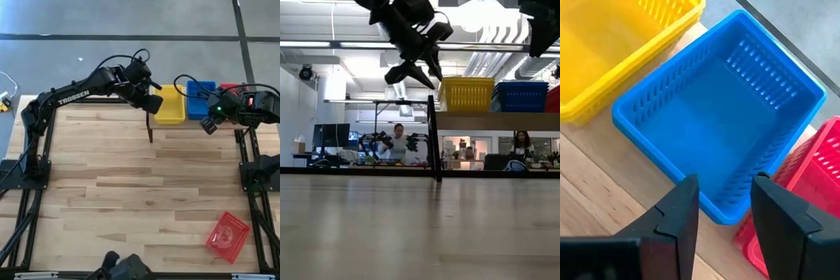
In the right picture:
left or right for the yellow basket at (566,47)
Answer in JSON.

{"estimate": "left"}

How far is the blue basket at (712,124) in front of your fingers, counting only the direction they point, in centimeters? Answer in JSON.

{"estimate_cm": 14.6}

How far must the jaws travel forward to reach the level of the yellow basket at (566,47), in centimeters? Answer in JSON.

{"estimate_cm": 16.1}

